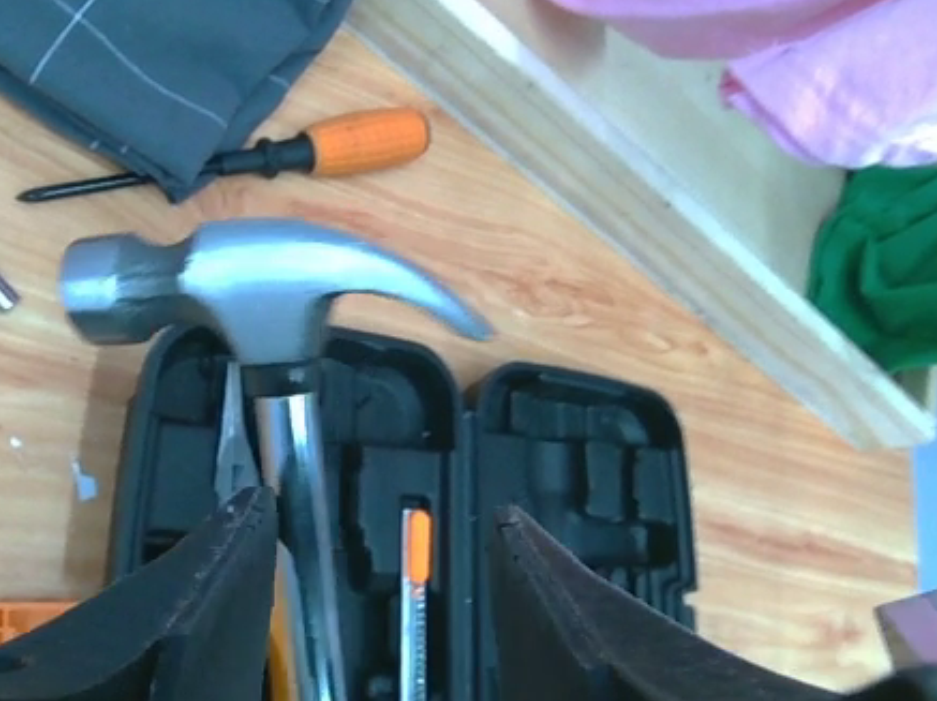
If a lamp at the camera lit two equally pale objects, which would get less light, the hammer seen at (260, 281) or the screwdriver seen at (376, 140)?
The screwdriver.
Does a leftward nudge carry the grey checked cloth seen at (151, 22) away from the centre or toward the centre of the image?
Away from the centre.
